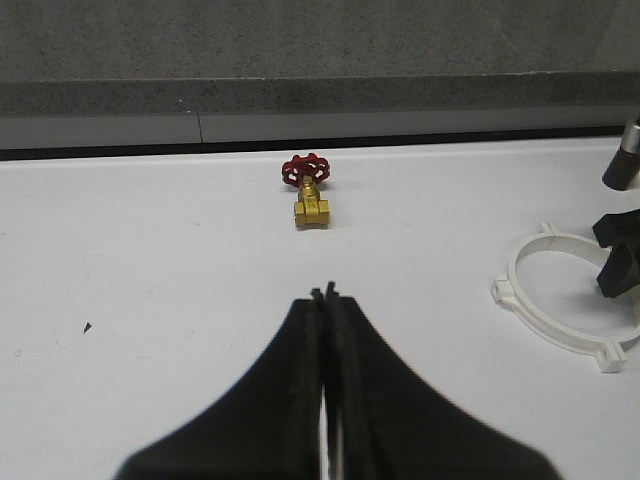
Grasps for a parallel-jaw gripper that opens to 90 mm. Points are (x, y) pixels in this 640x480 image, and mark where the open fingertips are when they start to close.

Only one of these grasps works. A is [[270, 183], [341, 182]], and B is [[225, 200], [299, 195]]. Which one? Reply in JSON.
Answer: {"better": "A", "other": "finger_hits_object"}

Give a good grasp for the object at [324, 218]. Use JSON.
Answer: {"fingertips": [[288, 198], [328, 196]]}

